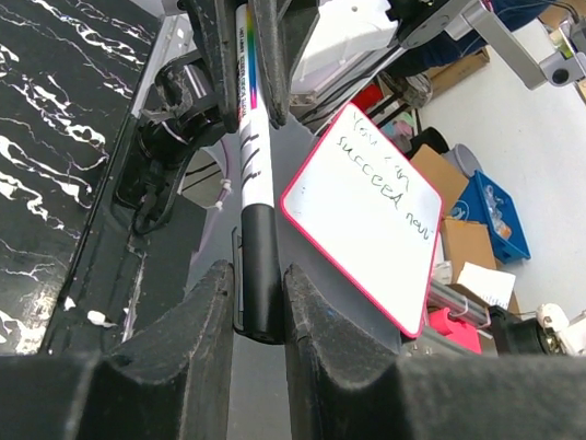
Tell me how far into the scene the spot at pixel <395, 242> sits, measured from the camera. No need to be exact. Spell it out. Eighty-four centimetres.
In this picture, how far from the camera is the spot at pixel <215, 217>? No need to be exact. Spell it out. Fifty-nine centimetres.
For the spot at pixel <316, 66> and the spot at pixel <472, 89>, whose distance to the camera is larger? The spot at pixel <472, 89>.
How far is the spot at pixel <504, 333> located from the spot at pixel <395, 242>? No need to be exact. Spell it out. Thirty-one centimetres.
Is the camera closer to the spot at pixel <577, 288> than to the spot at pixel <469, 254>? Yes or no? No.
Depth reading at the spot at pixel <504, 333>? No need to be exact. Spell it out. Ninety-four centimetres.
How far is the spot at pixel <215, 217> away from the spot at pixel <469, 254>? No need to be exact. Spell it out. One hundred twenty-one centimetres.
